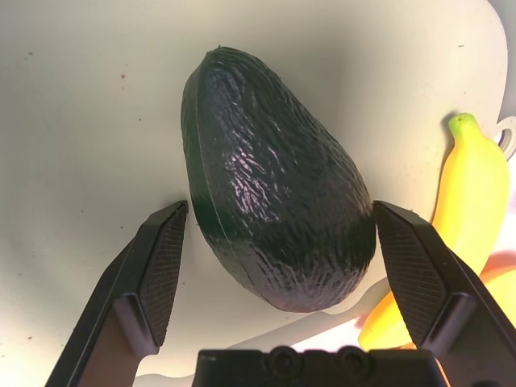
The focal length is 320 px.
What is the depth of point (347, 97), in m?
0.144
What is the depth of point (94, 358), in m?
0.066
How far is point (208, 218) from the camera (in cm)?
9.9
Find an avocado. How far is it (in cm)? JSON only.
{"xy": [278, 181], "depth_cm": 8.9}
